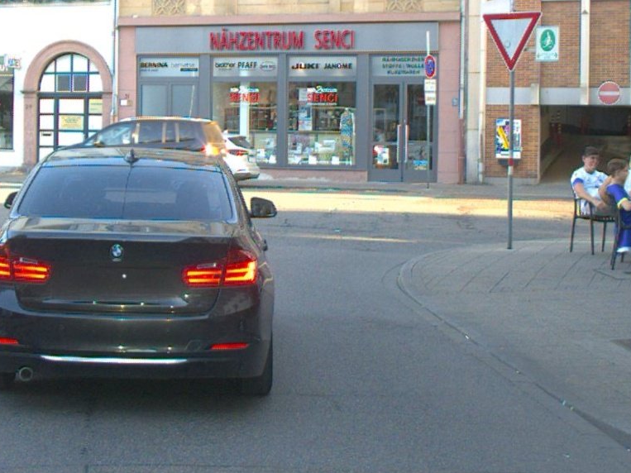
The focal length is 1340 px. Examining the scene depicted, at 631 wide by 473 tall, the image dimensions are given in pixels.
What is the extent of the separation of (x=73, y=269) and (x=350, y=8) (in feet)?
106

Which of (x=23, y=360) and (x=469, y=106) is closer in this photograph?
(x=23, y=360)

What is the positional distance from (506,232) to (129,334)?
14.4 meters

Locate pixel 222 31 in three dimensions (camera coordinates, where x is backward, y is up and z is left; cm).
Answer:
(-3951, 580, 276)

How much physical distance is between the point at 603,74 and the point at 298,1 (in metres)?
8.86

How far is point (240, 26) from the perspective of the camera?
39380mm

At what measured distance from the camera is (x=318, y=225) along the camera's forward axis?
834 inches

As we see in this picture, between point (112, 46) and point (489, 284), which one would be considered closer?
point (489, 284)

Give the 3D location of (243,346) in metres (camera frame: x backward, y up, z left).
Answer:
(-7.16, -0.56, 0.38)

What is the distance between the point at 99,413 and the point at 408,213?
17.0m

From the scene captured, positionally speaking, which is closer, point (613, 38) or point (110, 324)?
point (110, 324)

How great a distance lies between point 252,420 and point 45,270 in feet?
4.44

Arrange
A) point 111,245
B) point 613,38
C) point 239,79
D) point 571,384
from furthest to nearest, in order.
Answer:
point 239,79 > point 613,38 > point 571,384 > point 111,245

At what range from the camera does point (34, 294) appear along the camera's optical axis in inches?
279

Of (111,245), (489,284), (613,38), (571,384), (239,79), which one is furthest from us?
(239,79)

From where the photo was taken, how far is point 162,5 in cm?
4009

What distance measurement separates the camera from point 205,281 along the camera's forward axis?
282 inches

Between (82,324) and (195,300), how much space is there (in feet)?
2.01

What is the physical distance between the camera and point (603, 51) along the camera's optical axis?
3689cm

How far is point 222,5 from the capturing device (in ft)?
130

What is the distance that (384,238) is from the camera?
19395mm

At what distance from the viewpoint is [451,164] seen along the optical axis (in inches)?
1495

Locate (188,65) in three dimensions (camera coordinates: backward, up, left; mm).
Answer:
(-40309, 4947, 3880)
